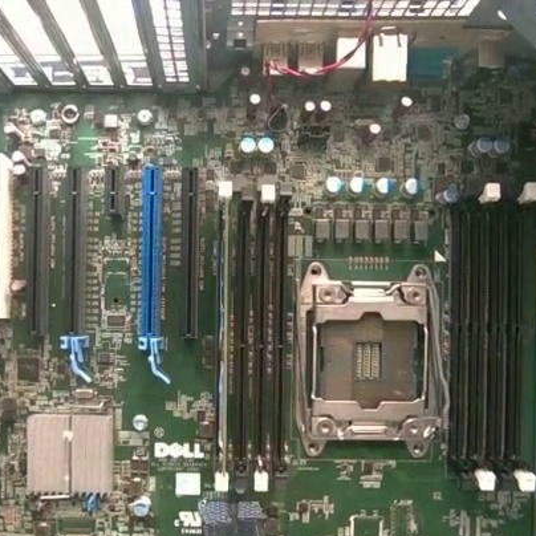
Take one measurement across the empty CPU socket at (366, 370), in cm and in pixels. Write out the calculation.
True size ~ 8.4 cm
Edges: (366, 440), (368, 281)
Size in the image = sqrt((368 - 366)**2 + (440 - 281)**2) = 159 px
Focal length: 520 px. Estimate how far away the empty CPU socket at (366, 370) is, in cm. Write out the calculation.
Depth = focal length * true size / size in the image = 520 * 8.4 / 159 = 27.5 cm
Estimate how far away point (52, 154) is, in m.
0.285
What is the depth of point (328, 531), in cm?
28.2
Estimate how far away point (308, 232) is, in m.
0.282
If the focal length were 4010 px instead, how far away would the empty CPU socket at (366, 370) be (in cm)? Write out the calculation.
Depth = focal length * true size / size in the image = 4010 * 8.4 / 159 = 211.8 cm
